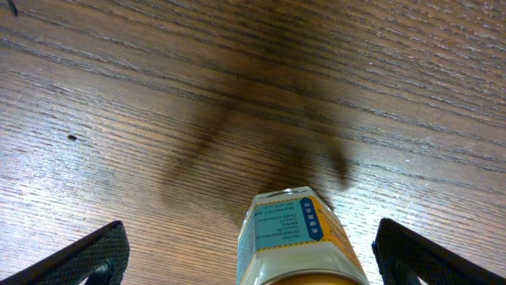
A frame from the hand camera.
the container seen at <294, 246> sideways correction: 1.3 cm right.
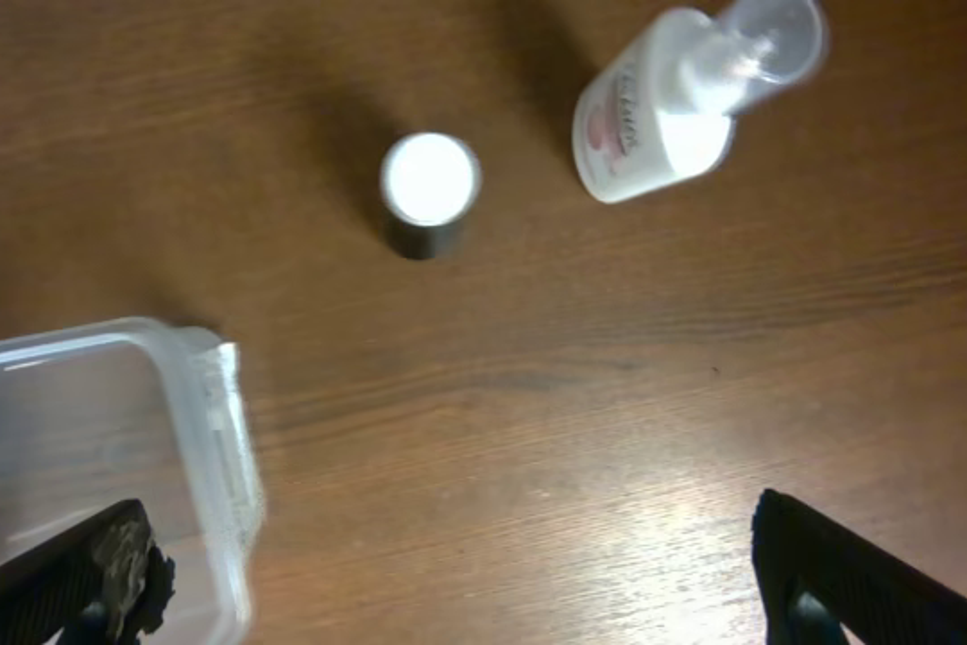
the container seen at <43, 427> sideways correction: 20.4 cm left.
